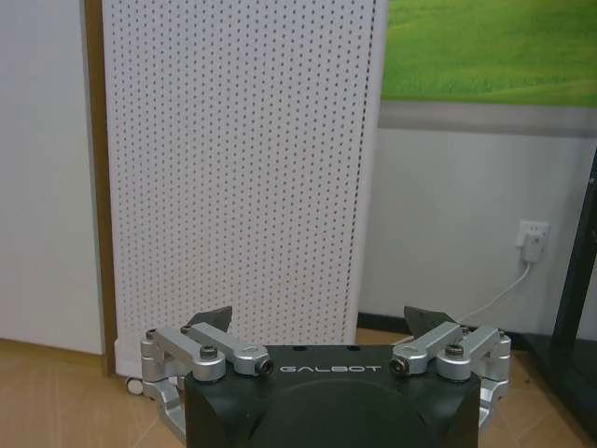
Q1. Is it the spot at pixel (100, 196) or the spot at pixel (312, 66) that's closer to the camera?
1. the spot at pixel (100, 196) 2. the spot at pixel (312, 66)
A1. 2. the spot at pixel (312, 66)

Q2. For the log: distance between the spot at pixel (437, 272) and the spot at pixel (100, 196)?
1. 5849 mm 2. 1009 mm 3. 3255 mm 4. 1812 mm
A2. 2. 1009 mm

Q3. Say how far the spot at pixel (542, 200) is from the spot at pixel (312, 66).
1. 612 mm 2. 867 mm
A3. 2. 867 mm

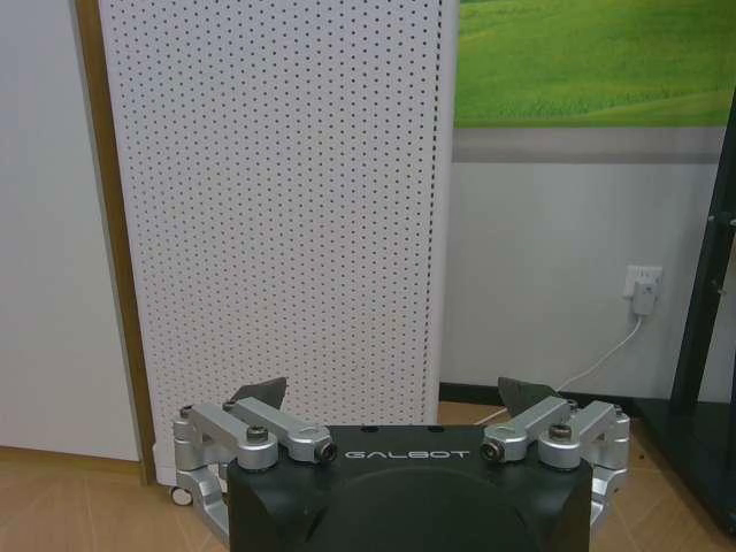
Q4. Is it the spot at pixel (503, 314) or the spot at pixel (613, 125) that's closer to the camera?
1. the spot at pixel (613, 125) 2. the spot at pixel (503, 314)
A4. 1. the spot at pixel (613, 125)

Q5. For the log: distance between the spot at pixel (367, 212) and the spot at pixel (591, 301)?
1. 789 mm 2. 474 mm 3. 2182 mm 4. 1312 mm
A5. 1. 789 mm

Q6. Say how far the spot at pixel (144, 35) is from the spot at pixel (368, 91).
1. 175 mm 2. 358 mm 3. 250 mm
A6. 2. 358 mm

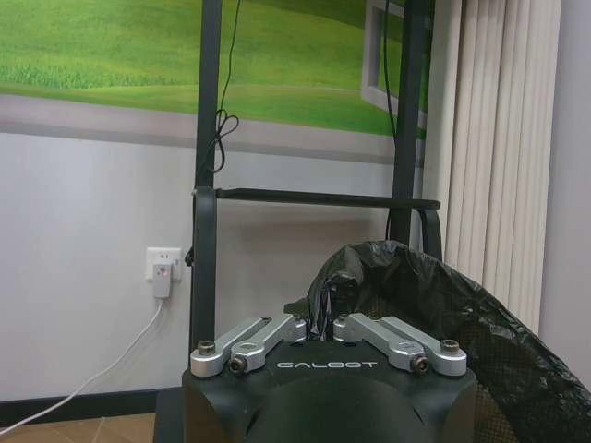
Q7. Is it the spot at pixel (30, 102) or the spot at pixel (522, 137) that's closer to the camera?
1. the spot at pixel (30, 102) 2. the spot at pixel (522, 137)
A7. 1. the spot at pixel (30, 102)

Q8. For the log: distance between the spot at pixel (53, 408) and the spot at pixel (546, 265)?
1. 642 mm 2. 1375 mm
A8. 2. 1375 mm

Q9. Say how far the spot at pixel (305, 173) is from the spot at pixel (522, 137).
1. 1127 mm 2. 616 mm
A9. 2. 616 mm

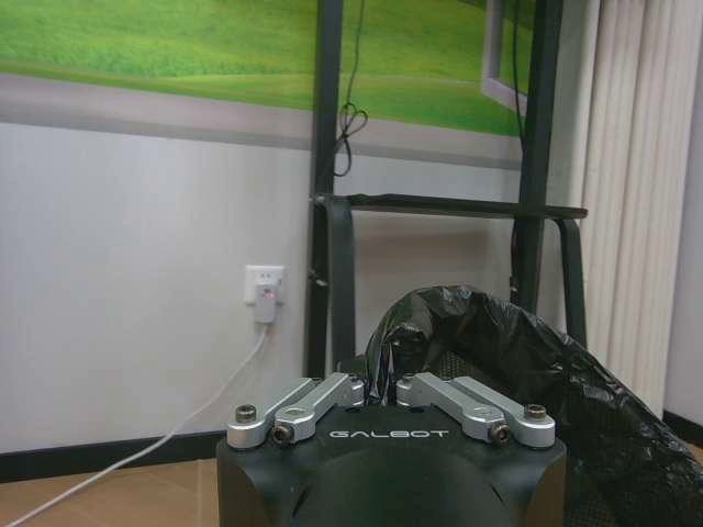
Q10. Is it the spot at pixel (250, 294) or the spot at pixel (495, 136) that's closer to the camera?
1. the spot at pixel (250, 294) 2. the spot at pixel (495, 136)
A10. 1. the spot at pixel (250, 294)

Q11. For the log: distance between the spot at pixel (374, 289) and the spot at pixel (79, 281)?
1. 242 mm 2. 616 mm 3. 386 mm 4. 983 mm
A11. 2. 616 mm

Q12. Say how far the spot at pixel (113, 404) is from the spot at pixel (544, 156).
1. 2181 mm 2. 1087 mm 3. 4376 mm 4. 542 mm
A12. 2. 1087 mm

